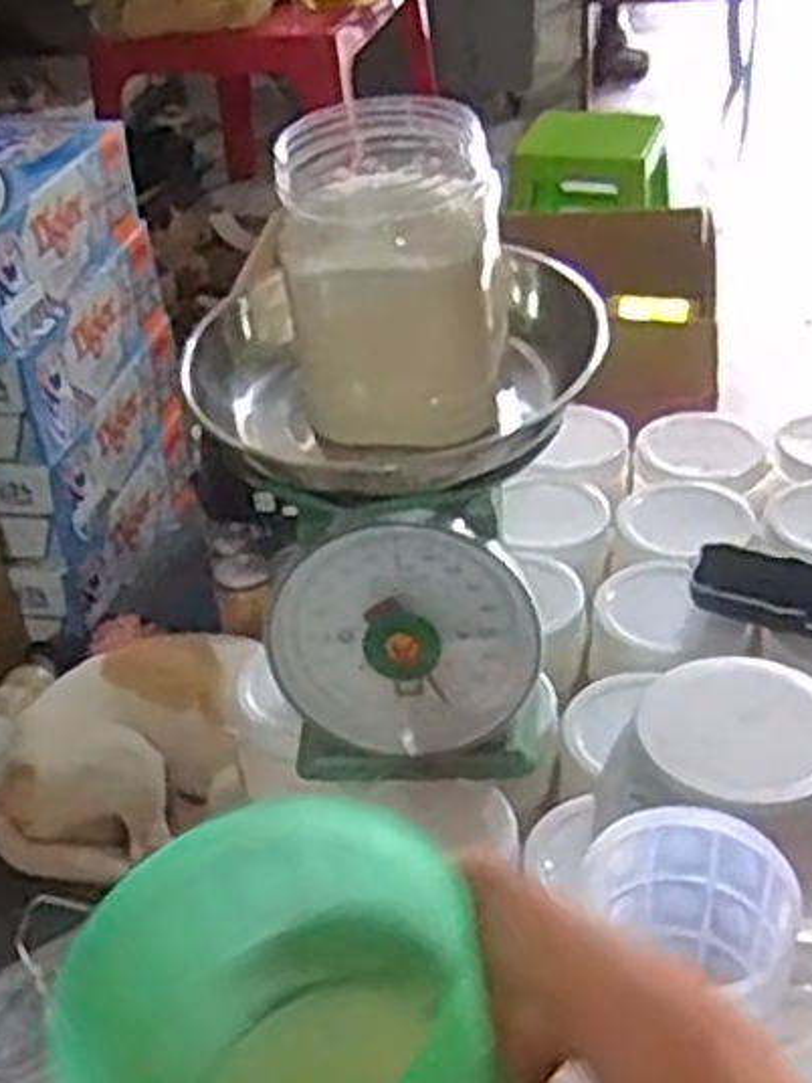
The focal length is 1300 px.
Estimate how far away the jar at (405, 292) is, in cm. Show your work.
Opposite edges: (382, 96), (402, 448)
Real size ≈ 16.2 cm
Size in pixels = √((402 − 382)² + (448 − 96)²) = 353 px
Distance = focal length × real size ÷ size in pixels = 1300 × 16.2 ÷ 353 = 59.7 cm
